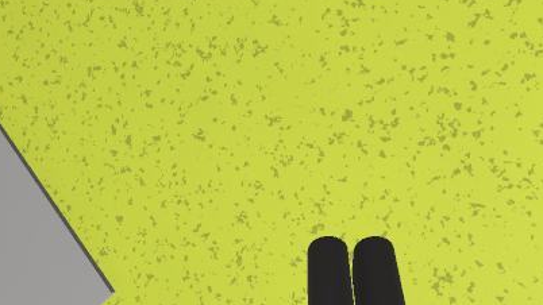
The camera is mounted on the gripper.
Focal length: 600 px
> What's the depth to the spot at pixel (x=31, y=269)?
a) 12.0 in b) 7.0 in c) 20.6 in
b)
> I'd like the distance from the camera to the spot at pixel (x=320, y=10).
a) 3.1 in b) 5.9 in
b)
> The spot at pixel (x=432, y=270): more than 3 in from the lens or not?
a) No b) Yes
b)
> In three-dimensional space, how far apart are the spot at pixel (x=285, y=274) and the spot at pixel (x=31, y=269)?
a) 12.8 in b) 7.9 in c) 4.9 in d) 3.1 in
d)
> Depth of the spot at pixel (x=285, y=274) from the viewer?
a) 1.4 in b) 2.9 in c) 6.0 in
c)
